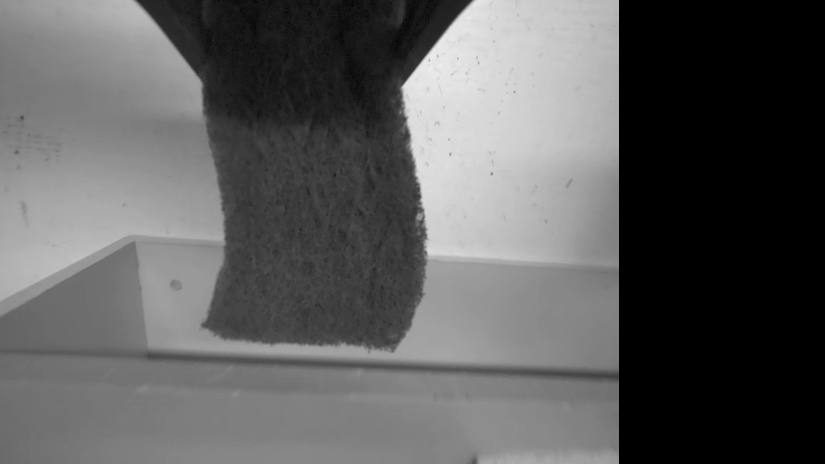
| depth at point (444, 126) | 8.2 in |
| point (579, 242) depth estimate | 9.5 in |
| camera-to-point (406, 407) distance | 3.8 in |
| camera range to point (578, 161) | 8.6 in |
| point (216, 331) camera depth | 3.3 in |
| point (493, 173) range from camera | 8.6 in |
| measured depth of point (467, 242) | 9.3 in |
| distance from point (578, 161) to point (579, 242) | 2.8 in |
